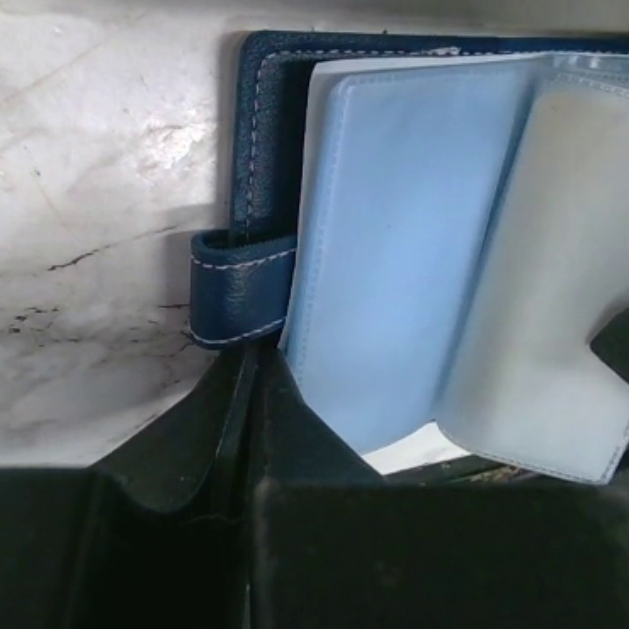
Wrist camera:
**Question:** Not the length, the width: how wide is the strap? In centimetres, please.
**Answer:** My estimate is 2.0 cm.

